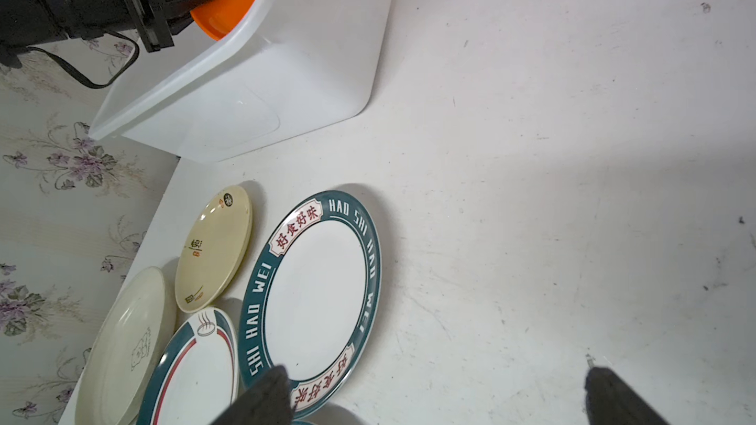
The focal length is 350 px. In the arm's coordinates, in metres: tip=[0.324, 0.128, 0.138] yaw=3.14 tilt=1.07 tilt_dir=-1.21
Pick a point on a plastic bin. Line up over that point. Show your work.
Plastic bin: at (206, 100)
Where the gripper would land: (564, 389)
Error right in the image ≈ -0.289 m
Error up in the image ≈ 0.241 m
Image right, in the arm's axes = (cos(yaw), sin(yaw)) = (cos(3.14), sin(3.14)) = (-1.000, 0.002)
Image up, in the arm's axes = (-sin(yaw), cos(yaw)) = (-0.002, -1.000)
Move = error right * image right + error up * image up = -0.289 * (-1.000, 0.002) + 0.241 * (-0.002, -1.000) = (0.289, -0.242) m
Target = tip + move = (0.324, 0.128) + (0.289, -0.242) = (0.613, -0.114) m
Distance to move = sqrt(0.289^2 + (-0.242)^2) = 0.377 m
Lined up before the move (within 0.02 m)? 0.377 >= 0.02, so no
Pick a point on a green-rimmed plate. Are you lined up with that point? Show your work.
Green-rimmed plate: at (310, 301)
Where the gripper would land: (564, 389)
Error right in the image ≈ -0.216 m
Error up in the image ≈ 0.065 m
Image right, in the arm's axes = (cos(yaw), sin(yaw)) = (cos(3.14), sin(3.14)) = (-1.000, 0.002)
Image up, in the arm's axes = (-sin(yaw), cos(yaw)) = (-0.002, -1.000)
Move = error right * image right + error up * image up = -0.216 * (-1.000, 0.002) + 0.065 * (-0.002, -1.000) = (0.216, -0.065) m
Target = tip + move = (0.324, 0.128) + (0.216, -0.065) = (0.540, 0.063) m
Distance to move = sqrt(0.216^2 + (-0.065)^2) = 0.226 m
Lined up (within 0.02 m)? 0.226 >= 0.02, so no
